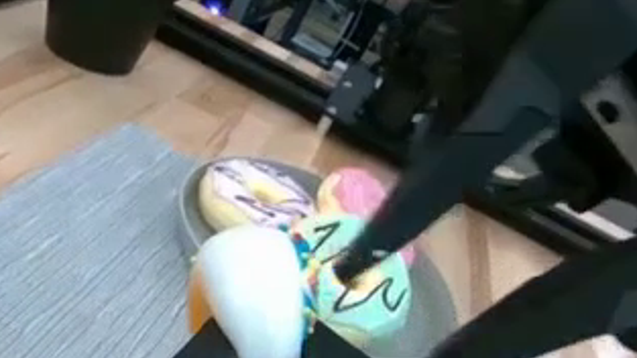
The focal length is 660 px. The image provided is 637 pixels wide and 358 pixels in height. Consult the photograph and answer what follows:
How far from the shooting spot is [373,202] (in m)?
0.46

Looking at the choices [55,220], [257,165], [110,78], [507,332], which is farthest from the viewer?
[110,78]

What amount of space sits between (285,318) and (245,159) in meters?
0.37

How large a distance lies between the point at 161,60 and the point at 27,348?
41.5 centimetres

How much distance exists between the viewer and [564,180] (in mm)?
191

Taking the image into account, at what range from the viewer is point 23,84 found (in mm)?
472

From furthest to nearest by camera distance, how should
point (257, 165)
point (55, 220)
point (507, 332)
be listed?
point (257, 165)
point (55, 220)
point (507, 332)

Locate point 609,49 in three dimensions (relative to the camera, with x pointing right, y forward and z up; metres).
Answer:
(0.058, 0.148, 0.026)

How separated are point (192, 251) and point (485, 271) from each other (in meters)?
0.29

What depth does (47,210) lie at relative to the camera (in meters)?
0.36

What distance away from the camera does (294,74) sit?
0.71 meters

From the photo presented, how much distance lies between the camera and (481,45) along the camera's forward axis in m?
0.16

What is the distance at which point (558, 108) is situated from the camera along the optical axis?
15.1cm

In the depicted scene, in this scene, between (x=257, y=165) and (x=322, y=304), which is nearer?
(x=322, y=304)

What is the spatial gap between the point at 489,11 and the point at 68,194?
29.7cm

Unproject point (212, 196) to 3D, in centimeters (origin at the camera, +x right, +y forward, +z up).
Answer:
(-6.7, 41.0, -1.1)

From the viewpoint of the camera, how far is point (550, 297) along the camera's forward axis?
0.14 metres

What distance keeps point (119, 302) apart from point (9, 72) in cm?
24.5

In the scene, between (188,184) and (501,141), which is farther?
(188,184)

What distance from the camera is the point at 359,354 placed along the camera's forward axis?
0.290 feet

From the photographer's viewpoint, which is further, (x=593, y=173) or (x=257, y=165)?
(x=257, y=165)

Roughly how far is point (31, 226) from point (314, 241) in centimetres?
16.0

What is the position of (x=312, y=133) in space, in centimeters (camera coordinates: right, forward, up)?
(-0.8, 65.7, 4.4)
